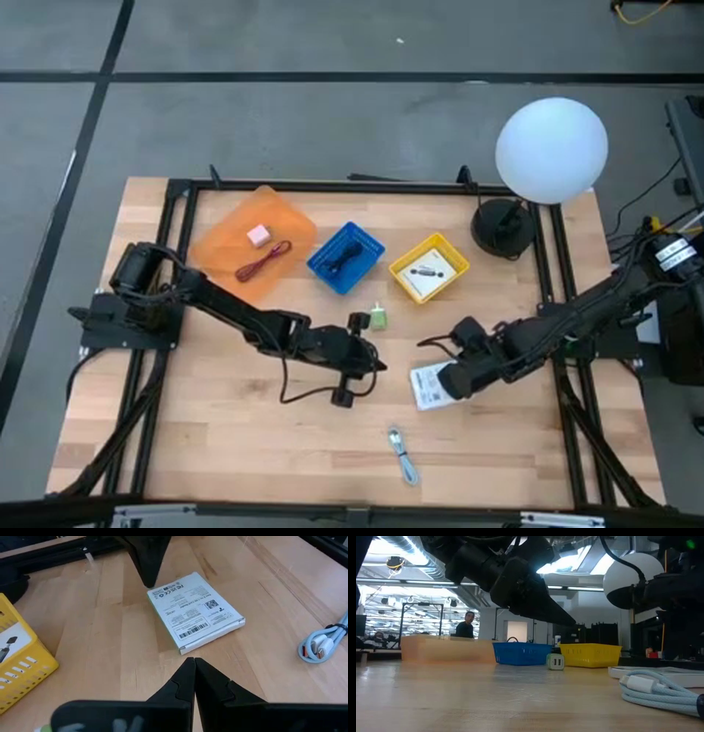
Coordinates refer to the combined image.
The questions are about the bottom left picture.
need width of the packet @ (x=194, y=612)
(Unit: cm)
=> 8.3
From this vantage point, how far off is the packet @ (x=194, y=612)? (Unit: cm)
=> 22.1
